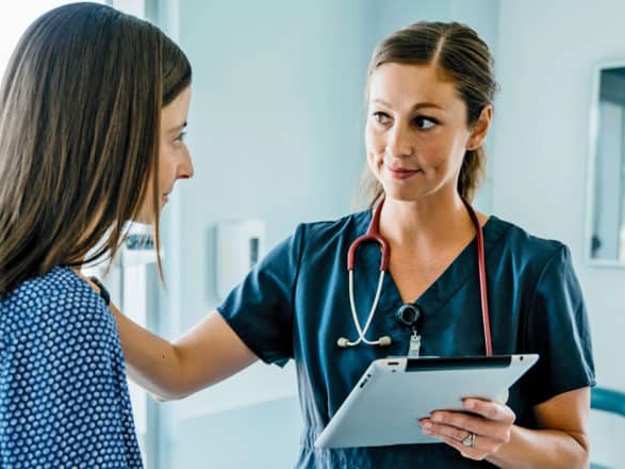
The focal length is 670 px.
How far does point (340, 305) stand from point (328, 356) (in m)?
0.09

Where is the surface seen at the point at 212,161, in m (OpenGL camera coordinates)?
(-0.26, 0.19, -1.74)

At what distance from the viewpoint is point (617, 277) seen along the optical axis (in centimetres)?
205

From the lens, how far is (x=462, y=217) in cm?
113

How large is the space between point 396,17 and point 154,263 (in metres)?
1.17

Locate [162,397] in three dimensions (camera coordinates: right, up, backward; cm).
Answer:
(-25, -27, -110)

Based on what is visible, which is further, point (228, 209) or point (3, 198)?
point (228, 209)

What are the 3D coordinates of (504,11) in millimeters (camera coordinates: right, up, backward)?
(656, 763, -2286)

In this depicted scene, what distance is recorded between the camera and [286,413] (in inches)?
79.4

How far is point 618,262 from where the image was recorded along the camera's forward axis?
6.63 ft

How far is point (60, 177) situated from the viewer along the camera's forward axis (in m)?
0.66

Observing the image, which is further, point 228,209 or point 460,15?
point 460,15

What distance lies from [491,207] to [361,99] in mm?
591

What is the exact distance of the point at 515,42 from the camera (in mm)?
2259

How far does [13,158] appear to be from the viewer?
2.17ft

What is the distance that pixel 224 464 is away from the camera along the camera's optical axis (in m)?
1.82

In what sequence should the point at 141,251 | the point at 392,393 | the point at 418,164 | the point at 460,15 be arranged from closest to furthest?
the point at 392,393
the point at 418,164
the point at 141,251
the point at 460,15

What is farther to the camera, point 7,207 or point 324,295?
point 324,295

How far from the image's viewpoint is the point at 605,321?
6.83ft

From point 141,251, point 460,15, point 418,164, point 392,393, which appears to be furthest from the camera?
point 460,15

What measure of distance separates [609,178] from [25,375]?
74.2 inches

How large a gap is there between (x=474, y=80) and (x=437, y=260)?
0.29 metres

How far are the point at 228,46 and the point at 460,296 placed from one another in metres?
1.03
